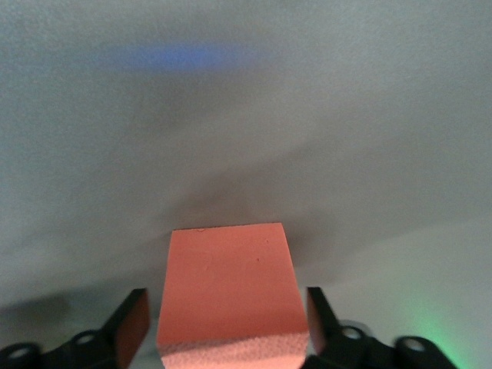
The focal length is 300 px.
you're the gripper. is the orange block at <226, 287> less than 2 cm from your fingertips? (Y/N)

N

